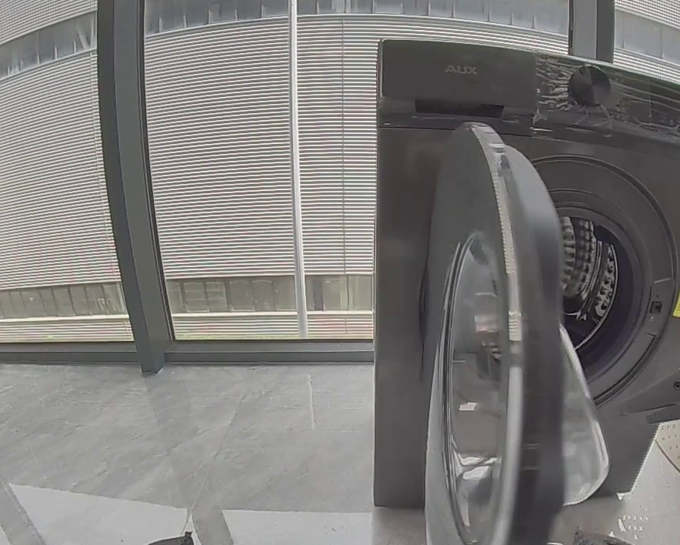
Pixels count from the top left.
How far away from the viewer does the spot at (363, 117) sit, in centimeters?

125.8 cm

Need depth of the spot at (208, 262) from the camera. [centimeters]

141.9 cm

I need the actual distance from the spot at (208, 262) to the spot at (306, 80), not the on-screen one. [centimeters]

69.9 cm

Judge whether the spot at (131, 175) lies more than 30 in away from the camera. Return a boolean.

true

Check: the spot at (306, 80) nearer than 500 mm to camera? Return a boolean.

false

